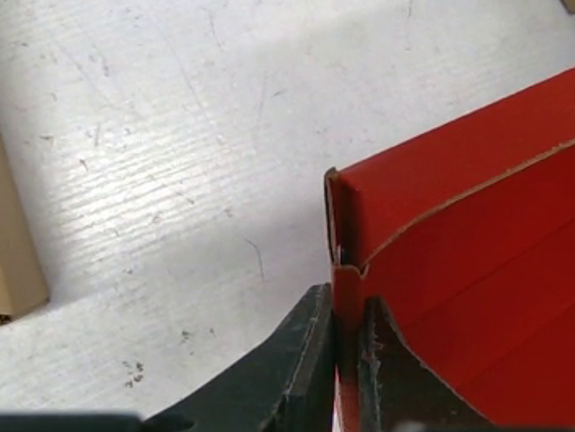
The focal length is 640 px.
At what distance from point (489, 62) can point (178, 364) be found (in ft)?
0.687

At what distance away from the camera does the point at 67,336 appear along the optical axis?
0.283 meters

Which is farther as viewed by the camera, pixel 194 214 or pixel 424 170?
pixel 194 214

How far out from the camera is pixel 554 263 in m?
0.204

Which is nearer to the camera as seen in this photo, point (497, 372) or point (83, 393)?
point (497, 372)

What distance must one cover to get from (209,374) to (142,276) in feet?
0.173

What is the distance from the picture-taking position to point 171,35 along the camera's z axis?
0.293m

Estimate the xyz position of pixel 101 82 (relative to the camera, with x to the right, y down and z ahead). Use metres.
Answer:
(-0.079, -0.057, 0.288)

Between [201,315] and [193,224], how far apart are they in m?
0.041

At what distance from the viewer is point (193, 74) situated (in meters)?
0.294

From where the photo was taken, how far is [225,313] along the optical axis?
294 millimetres

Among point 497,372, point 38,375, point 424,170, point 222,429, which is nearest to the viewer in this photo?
point 222,429

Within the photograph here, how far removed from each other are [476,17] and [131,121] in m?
0.175

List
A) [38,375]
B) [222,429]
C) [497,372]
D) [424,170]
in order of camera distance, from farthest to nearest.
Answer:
[38,375] > [497,372] > [424,170] > [222,429]

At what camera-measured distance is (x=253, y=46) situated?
0.980 feet

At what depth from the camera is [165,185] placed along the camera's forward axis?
0.291 m

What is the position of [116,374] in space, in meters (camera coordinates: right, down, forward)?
(-0.073, 0.068, 0.286)

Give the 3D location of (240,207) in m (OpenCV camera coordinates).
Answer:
(-0.021, -0.004, 0.296)

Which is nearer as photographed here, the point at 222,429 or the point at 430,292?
the point at 222,429

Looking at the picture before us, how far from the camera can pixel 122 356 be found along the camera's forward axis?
0.287 meters

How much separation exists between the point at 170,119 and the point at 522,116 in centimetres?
18.2

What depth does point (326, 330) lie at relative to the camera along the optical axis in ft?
0.381

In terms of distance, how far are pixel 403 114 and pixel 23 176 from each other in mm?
171
